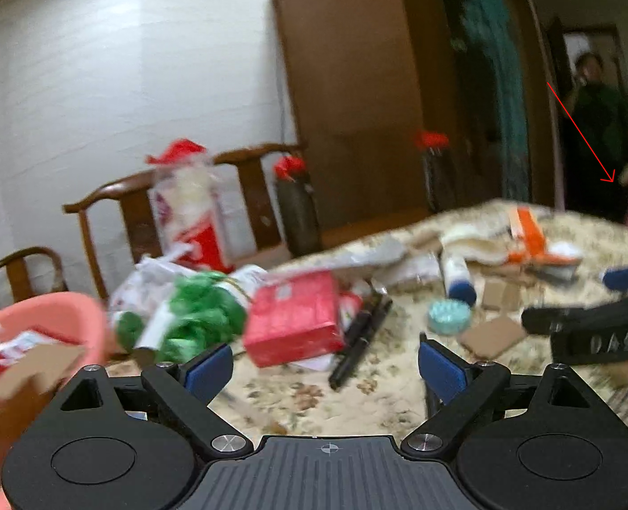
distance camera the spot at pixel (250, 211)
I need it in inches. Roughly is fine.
52

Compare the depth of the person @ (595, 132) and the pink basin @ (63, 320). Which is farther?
person

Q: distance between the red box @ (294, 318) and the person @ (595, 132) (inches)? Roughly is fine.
90

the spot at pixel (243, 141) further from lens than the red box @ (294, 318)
Yes.

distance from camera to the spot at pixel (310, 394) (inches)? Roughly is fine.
10

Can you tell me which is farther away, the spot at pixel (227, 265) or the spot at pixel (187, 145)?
spot at pixel (227, 265)

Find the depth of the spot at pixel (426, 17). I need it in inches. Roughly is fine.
30

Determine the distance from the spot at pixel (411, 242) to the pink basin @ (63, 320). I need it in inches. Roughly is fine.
19

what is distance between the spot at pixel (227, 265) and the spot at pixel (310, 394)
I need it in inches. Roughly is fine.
14

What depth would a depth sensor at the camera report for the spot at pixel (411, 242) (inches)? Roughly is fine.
20

